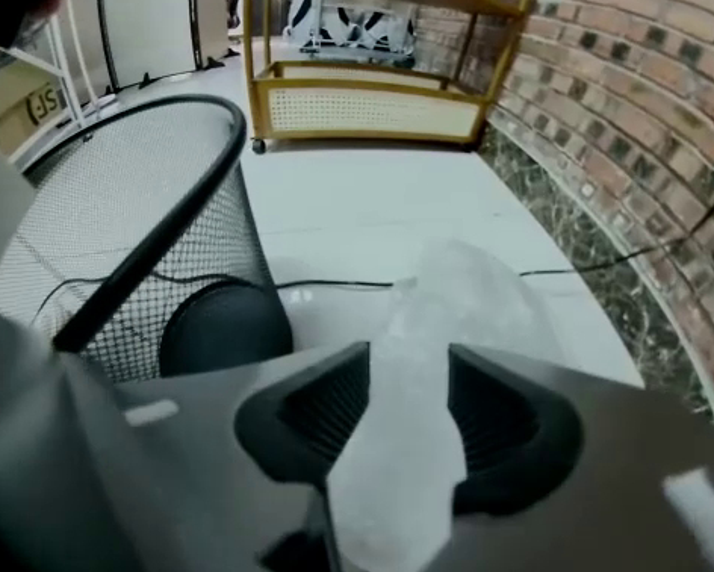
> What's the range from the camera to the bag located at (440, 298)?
13.6 in
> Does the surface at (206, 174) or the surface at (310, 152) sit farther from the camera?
The surface at (310, 152)
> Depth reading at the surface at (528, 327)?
12.4 in
